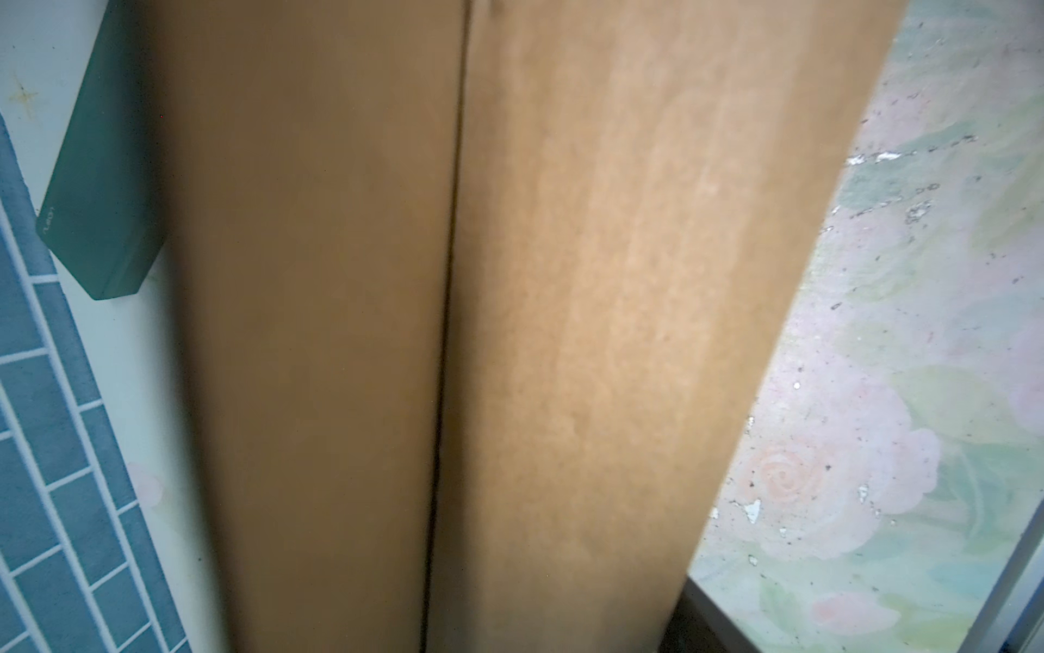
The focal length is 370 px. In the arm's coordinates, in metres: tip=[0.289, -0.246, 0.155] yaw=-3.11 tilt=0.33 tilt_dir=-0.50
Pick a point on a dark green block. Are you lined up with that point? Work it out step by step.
Dark green block: pixel (99, 227)
Going straight down, the gripper lands at: (571, 370)
Gap right in the picture ~ -0.346 m
Gap up in the picture ~ 0.084 m
Picture right, in the arm's axes = (cos(yaw), sin(yaw)) = (cos(-3.11), sin(-3.11)) = (-1.000, -0.032)
Picture up, in the arm's axes = (-sin(yaw), cos(yaw)) = (0.032, -1.000)
Move = gap right * picture right + gap up * picture up = -0.346 * (-1.000, -0.032) + 0.084 * (0.032, -1.000) = (0.349, -0.073) m
Goal = tip + move = (0.289, -0.246) + (0.349, -0.073) = (0.638, -0.319) m
Distance to move = sqrt(0.349**2 + (-0.073)**2) = 0.357 m
Lined up (within 0.02 m)? 0.357 >= 0.02, so no
